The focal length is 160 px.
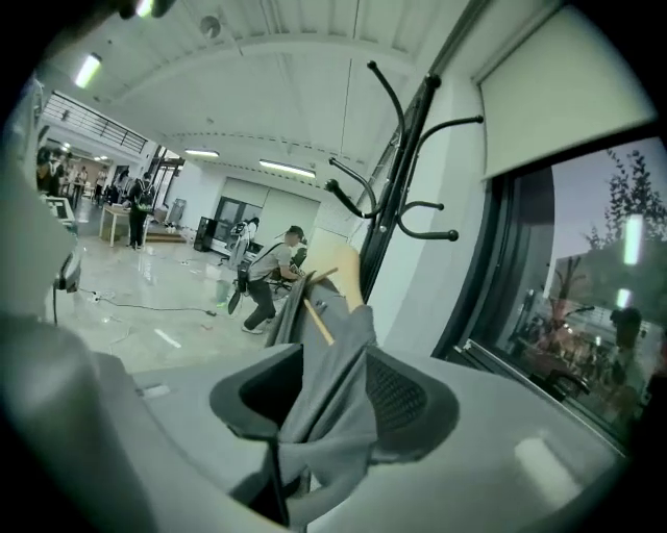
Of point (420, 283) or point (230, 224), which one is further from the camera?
point (230, 224)

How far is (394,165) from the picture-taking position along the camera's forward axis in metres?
0.275

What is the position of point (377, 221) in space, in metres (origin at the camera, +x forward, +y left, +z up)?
(0.288, -0.082, 0.086)

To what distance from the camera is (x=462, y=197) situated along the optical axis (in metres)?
0.454

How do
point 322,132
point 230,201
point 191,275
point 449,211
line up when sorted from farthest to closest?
point 230,201 > point 191,275 > point 322,132 > point 449,211

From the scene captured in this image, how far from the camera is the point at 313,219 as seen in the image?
4218 mm

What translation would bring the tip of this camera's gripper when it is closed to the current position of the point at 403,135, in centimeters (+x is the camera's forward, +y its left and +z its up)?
(16.0, -15.6, 33.5)

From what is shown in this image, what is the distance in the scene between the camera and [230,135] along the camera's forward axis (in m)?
2.303

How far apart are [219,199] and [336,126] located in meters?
4.326

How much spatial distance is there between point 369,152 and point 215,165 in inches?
194.70

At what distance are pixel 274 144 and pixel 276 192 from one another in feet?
5.706

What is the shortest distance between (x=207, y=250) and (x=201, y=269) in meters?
1.815

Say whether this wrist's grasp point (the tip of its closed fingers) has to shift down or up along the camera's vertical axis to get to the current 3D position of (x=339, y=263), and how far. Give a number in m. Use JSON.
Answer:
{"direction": "up", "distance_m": 0.057}

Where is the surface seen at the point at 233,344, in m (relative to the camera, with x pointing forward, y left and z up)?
(1.409, 1.073, -0.832)

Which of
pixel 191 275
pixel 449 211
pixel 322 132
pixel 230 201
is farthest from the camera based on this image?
pixel 230 201

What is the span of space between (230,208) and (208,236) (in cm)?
110.8

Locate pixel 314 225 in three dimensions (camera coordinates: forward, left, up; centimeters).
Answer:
(419.6, 56.1, 111.6)

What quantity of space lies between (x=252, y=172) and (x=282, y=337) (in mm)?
5198

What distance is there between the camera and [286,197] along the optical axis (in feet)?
13.539

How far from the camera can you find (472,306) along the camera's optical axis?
0.449 meters

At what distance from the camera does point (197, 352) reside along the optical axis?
1.066m

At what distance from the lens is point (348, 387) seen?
0.154m

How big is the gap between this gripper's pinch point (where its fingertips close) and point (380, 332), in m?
0.508

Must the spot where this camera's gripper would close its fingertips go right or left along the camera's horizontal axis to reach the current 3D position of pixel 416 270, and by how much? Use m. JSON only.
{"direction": "right", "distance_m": 0.270}

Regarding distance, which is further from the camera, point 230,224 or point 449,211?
point 230,224

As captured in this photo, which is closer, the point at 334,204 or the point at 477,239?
the point at 477,239

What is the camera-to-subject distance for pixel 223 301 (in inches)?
81.85
